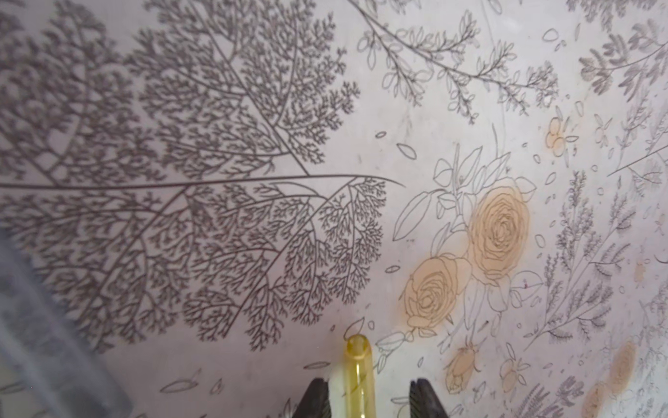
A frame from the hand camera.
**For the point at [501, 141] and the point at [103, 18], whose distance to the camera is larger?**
The point at [501, 141]

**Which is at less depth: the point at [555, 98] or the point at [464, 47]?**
The point at [464, 47]

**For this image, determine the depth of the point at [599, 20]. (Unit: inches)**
5.4 in

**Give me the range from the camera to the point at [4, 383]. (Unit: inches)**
2.8 in

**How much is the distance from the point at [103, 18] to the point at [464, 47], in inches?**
3.8 in

